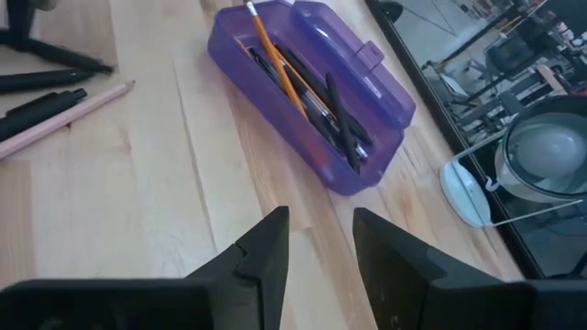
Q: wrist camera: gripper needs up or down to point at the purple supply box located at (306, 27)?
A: Up.
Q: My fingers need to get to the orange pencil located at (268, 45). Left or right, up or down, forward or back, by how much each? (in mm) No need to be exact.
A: Left: 37 mm / up: 65 mm / forward: 216 mm.
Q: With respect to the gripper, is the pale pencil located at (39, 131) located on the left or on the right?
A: Left.
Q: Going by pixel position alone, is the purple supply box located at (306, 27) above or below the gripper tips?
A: Above.
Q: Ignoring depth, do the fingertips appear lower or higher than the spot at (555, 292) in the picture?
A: Higher.
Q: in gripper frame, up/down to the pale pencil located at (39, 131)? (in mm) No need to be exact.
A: Up: 15 mm.
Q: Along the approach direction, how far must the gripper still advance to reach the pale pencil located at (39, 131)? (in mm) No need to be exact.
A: 74 mm.
